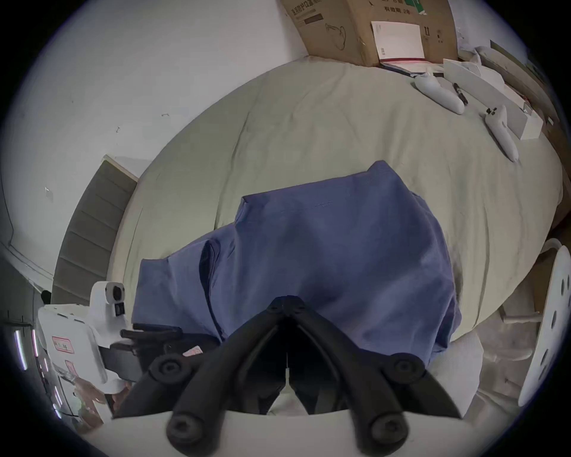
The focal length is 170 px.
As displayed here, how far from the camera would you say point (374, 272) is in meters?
0.131

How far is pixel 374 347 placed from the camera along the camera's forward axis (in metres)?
0.105

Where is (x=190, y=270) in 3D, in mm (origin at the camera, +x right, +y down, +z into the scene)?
(-136, 60, 214)

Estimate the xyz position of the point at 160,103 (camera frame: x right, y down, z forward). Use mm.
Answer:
(-752, -754, 638)

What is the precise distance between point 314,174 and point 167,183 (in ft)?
1.590

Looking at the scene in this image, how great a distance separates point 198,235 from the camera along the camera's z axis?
0.825ft

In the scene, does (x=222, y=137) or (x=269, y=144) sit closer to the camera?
(x=269, y=144)

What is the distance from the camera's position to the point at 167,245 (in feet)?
0.955

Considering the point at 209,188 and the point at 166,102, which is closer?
the point at 209,188

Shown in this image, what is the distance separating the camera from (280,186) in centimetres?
21.7

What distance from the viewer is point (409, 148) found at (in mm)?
161

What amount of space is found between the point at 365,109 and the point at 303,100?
0.154 m

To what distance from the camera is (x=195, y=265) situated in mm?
213

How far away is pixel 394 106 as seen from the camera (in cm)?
20.0

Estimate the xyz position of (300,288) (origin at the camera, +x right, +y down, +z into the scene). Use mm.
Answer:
(14, 56, 150)

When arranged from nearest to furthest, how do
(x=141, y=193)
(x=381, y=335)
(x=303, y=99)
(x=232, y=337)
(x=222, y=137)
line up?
(x=232, y=337) → (x=381, y=335) → (x=303, y=99) → (x=222, y=137) → (x=141, y=193)

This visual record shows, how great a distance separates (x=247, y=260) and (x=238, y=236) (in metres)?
0.034

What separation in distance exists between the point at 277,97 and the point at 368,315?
1.680ft

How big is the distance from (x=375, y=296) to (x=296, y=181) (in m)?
0.161

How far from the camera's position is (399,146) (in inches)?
6.65

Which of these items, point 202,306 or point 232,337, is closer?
point 232,337

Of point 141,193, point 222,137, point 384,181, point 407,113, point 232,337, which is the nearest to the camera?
point 232,337

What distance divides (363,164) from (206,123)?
2.164 ft
